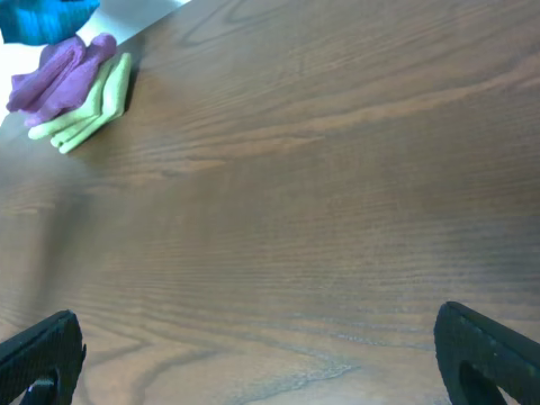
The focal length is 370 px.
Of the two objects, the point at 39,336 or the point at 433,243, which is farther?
the point at 433,243

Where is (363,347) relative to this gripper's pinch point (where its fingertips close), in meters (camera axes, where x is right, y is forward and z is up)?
(0.064, 0.136, -0.056)

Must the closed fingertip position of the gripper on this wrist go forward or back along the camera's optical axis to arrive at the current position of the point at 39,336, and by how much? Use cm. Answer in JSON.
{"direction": "back", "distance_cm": 1.9}

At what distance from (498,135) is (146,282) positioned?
0.321 m

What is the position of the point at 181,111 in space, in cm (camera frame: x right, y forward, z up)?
(-11.3, 46.1, 11.6)

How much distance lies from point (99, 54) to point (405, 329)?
57.4cm

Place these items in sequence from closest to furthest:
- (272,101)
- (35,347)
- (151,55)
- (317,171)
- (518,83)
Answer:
(35,347), (518,83), (317,171), (272,101), (151,55)

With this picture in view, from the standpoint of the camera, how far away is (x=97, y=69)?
21.77 inches

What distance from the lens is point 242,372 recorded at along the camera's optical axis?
0.266 metres

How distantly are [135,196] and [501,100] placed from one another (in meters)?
0.374

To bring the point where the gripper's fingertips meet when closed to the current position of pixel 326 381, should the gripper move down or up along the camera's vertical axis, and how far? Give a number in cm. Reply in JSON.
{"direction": "down", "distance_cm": 7.9}

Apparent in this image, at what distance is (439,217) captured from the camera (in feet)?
0.786

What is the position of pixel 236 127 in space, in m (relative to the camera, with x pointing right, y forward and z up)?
(-0.036, 0.387, 0.080)

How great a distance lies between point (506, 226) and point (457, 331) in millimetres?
161

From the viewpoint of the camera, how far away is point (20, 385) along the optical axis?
70 millimetres

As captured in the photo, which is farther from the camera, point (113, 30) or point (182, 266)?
point (113, 30)

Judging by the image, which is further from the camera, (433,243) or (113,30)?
(113,30)

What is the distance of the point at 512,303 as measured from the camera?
0.201m

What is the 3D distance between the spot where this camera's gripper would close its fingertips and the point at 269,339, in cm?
18.3

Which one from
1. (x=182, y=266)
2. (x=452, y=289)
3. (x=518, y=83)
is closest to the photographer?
(x=452, y=289)

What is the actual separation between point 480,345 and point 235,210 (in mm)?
270

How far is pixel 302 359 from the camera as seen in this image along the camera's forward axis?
0.247 metres

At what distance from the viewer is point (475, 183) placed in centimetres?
23.7

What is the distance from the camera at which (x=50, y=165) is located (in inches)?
24.53

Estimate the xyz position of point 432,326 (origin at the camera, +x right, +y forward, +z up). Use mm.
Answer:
(94, 216, -72)

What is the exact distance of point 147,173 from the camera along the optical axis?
0.441 meters

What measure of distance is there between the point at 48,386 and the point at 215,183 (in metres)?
0.293
